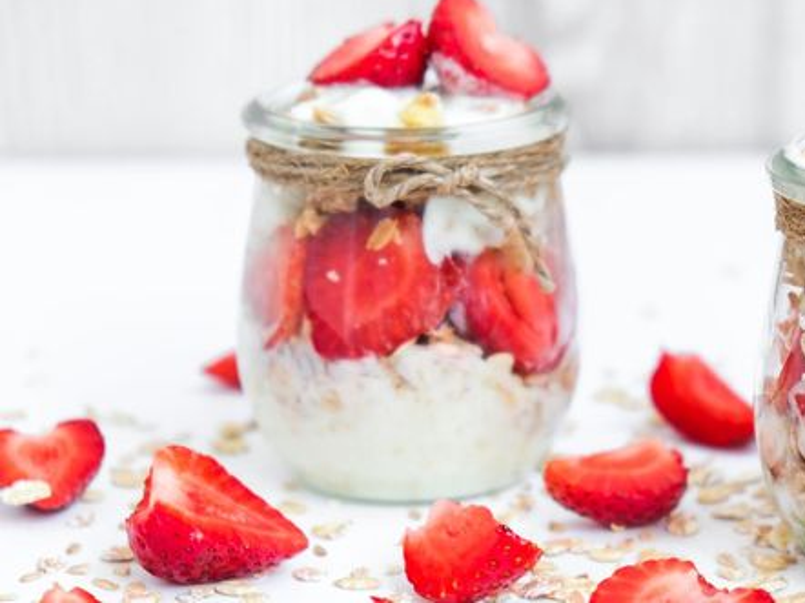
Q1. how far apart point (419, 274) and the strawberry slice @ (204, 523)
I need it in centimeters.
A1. 7.3 centimeters

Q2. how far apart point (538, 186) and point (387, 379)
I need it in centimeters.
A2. 5.4 centimeters

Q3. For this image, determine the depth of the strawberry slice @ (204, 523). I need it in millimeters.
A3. 627 millimeters

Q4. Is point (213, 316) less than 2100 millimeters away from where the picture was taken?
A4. Yes

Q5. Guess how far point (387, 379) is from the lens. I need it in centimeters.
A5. 67.1 centimeters

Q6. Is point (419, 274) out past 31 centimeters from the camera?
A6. Yes

